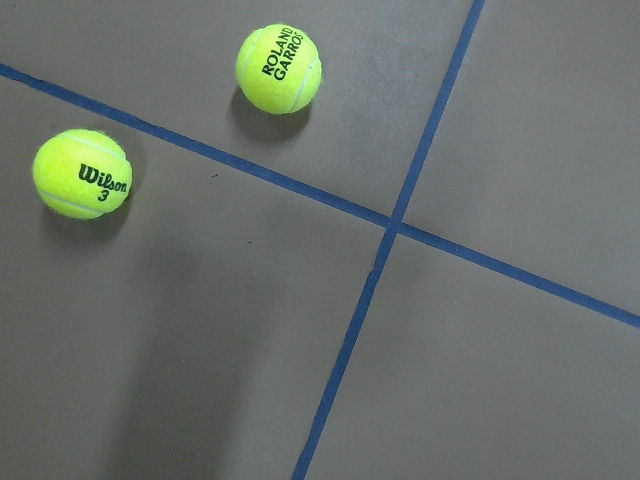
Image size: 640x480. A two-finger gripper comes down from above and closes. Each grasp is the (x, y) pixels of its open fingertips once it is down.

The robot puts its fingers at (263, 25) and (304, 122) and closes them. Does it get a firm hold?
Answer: Yes

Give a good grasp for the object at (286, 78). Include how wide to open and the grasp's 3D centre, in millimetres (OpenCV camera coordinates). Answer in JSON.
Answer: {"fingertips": [[223, 78], [333, 70]], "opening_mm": 89, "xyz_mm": [-34, -132, 374]}

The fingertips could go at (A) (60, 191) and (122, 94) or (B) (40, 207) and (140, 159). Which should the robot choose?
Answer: B

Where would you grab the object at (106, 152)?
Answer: [[58, 228], [117, 127]]

